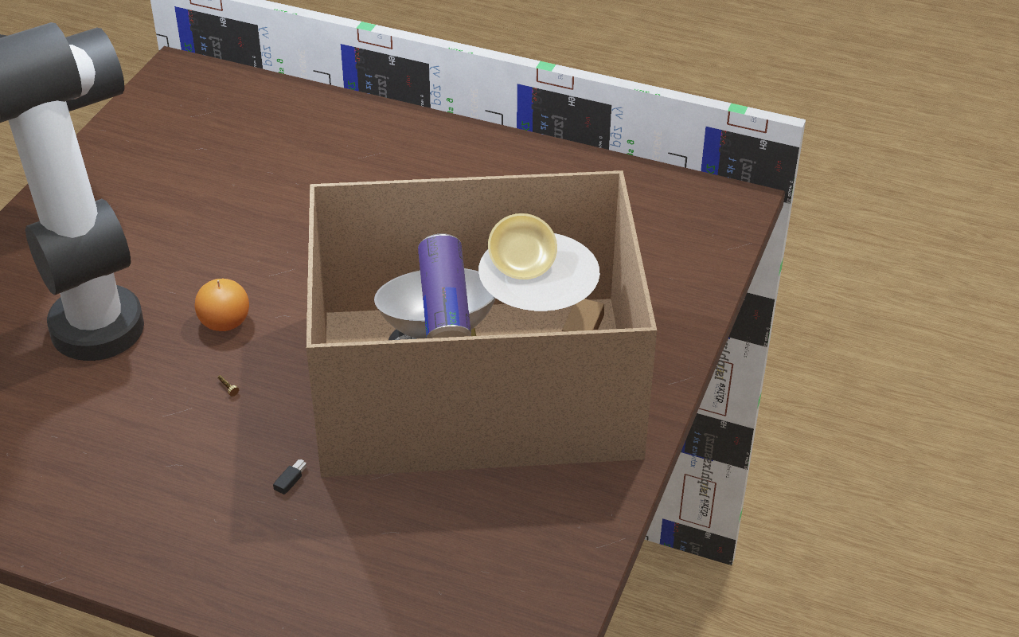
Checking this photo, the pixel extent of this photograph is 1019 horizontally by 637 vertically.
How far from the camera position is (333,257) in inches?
82.15

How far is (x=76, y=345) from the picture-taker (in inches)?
81.22

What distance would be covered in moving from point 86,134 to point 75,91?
22.19 inches

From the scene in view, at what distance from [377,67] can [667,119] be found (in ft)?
1.56

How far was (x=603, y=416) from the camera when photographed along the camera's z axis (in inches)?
74.99

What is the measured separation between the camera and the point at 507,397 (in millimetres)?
1869

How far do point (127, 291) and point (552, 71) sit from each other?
711 millimetres

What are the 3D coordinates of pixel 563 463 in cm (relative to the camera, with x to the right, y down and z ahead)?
(6.6, 17.9, 195.6)

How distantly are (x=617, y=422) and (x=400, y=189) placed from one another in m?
0.41

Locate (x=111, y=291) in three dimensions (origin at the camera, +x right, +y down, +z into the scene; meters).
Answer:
(-0.519, -0.036, 2.065)

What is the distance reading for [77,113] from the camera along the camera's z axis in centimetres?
400.2

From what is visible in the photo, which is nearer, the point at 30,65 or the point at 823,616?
the point at 30,65

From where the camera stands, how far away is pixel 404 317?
2.01m

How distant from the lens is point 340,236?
2.06 meters

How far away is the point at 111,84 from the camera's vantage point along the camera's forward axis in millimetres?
2113

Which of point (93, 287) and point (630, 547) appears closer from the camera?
point (630, 547)

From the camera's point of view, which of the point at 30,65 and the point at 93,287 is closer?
the point at 30,65
